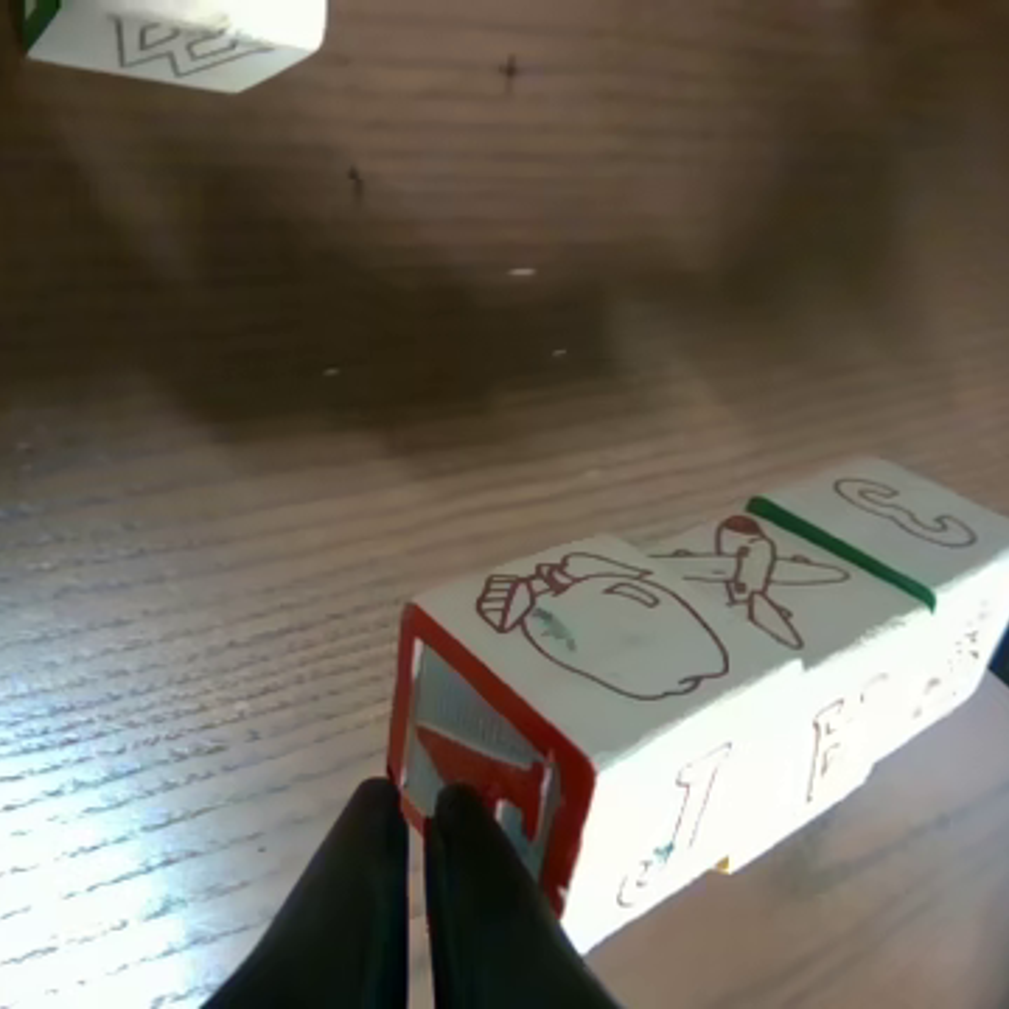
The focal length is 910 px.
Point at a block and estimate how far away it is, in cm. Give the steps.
Location: (194, 43)
Edges: (26, 46), (318, 46)
Size in pixels = 318 - 26 = 292 px
Real size ≈ 3.7 cm
Depth = focal length · real size / size in pixels = 910 · 3.7 / 292 = 11.5 cm
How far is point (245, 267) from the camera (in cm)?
14.1
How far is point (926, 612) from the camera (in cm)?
10.8
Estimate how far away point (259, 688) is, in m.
0.155
